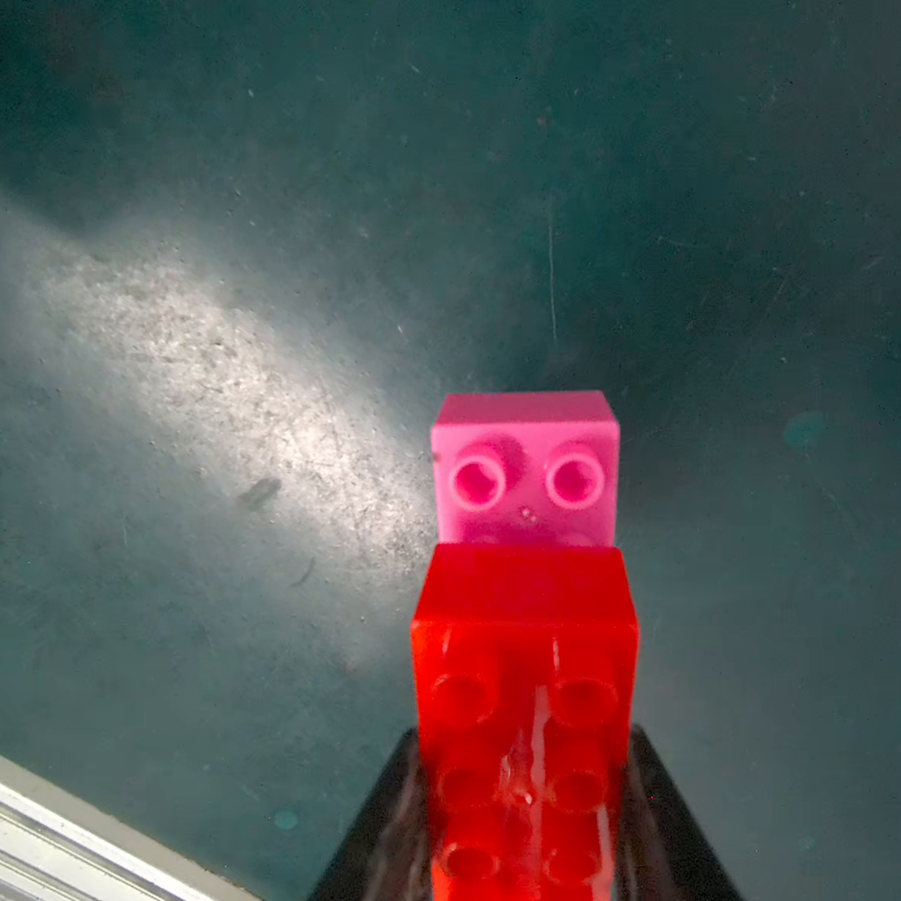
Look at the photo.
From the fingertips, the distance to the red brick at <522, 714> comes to 23 mm.
